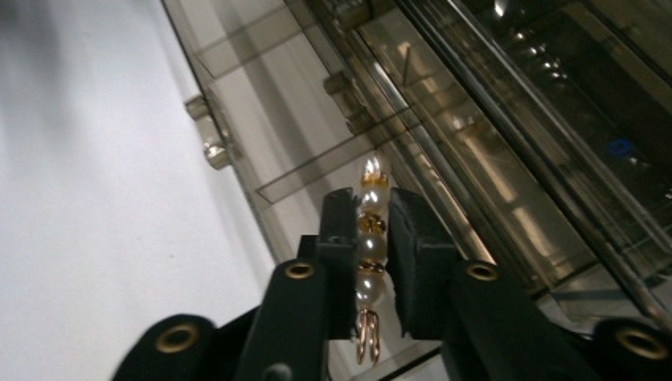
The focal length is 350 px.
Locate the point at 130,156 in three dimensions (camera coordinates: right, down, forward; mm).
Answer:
(-119, -21, 200)

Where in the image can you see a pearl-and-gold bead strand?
(368,230)

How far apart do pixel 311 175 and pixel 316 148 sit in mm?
15

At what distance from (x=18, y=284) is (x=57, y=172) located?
0.212ft

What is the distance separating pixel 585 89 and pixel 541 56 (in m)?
0.03

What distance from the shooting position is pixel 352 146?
0.18m

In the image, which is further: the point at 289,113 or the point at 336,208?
the point at 289,113

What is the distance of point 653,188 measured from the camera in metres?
0.15

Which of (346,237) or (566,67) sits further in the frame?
(566,67)

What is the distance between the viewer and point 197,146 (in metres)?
0.20

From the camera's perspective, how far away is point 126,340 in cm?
16.7

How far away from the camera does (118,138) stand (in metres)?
0.20

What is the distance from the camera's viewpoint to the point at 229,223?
17.9cm

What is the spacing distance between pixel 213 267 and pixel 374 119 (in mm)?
113

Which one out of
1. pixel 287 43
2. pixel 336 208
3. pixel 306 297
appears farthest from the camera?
pixel 287 43

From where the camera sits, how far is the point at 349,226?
0.08 m

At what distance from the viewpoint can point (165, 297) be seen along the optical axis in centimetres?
17.1

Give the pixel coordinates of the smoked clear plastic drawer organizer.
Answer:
[477, 151]

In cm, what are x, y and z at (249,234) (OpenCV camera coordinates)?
(-4.3, 2.2, 17.6)
